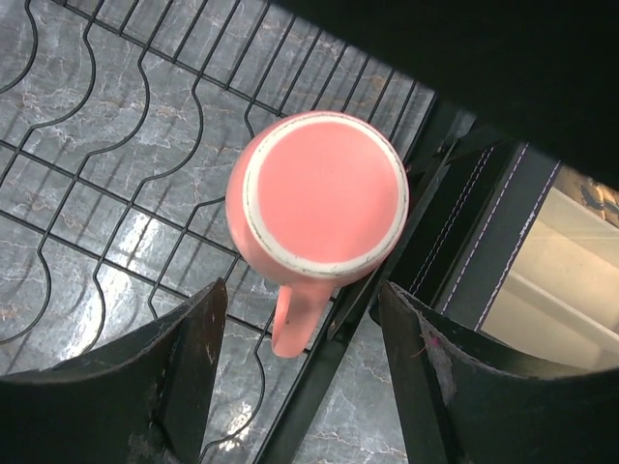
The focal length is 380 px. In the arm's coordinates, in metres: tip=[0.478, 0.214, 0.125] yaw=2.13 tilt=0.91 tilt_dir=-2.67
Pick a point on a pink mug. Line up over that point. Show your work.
Pink mug: pixel (316, 195)
Spot straight below the gripper: (303, 285)
Gap right in the image ≈ 0.003 m
Gap up in the image ≈ 0.033 m
Image right, in the arm's axes = (cos(yaw), sin(yaw)) = (cos(2.13), sin(2.13)) = (-0.531, 0.848)
Image up, in the arm's axes = (-sin(yaw), cos(yaw)) = (-0.848, -0.531)
Move = gap right * image right + gap up * image up = 0.003 * (-0.531, 0.848) + 0.033 * (-0.848, -0.531) = (-0.030, -0.015) m
Goal = tip + move = (0.478, 0.214) + (-0.030, -0.015) = (0.448, 0.199) m
Distance to move = sqrt((-0.030)^2 + (-0.015)^2) = 0.034 m
Lined up already (within 0.02 m)? 0.034 >= 0.02, so no
